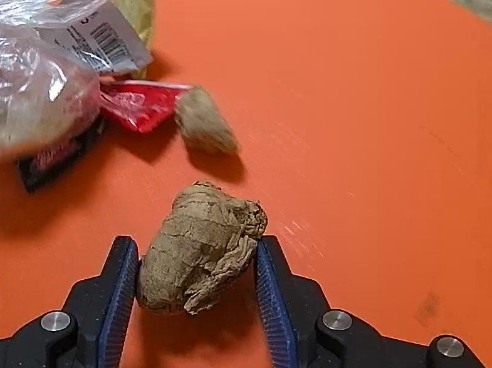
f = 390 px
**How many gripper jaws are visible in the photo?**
Two

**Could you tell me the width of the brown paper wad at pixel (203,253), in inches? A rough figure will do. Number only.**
1

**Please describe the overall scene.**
A black two-jawed gripper is positioned around a wrinkled brown lump resting on a bright orange surface. Another, smaller brown lump lies beyond it. In the upper left there is a cluster of packaging, including clear plastic, a red wrapper and a white label with a barcode.

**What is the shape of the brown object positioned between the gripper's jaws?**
Irregular, lumpy and roughly oval

